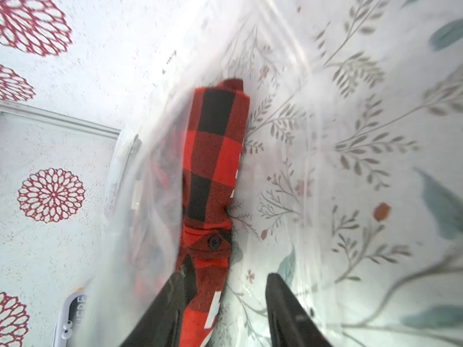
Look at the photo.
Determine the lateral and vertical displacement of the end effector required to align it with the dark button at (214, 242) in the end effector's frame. 1.1 centimeters to the left and 5.1 centimeters down
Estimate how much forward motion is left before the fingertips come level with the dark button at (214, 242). approximately 7.8 centimeters
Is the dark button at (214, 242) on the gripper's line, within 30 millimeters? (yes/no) no
